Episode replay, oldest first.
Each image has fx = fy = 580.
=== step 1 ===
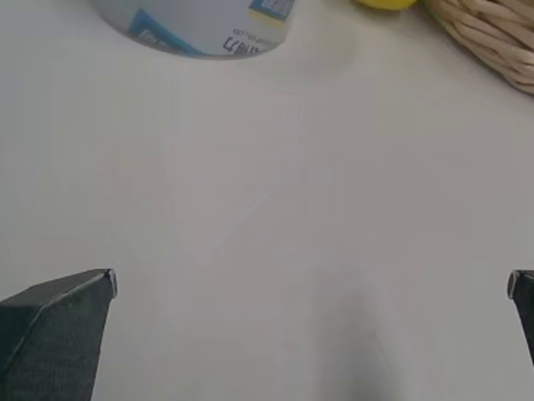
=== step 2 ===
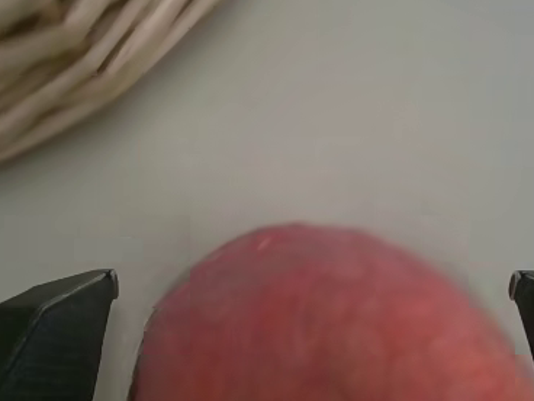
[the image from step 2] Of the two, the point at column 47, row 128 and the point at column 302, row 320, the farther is the point at column 47, row 128.
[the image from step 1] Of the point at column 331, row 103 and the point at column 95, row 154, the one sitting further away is the point at column 331, row 103.
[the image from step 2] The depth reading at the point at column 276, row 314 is 7.4 cm.
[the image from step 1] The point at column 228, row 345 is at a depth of 14.4 cm.
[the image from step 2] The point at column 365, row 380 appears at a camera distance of 6.4 cm.
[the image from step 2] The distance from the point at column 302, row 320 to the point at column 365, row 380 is 1.2 cm.
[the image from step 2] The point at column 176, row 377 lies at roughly 7.1 cm from the camera.
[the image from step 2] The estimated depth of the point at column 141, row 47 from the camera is 11.2 cm.
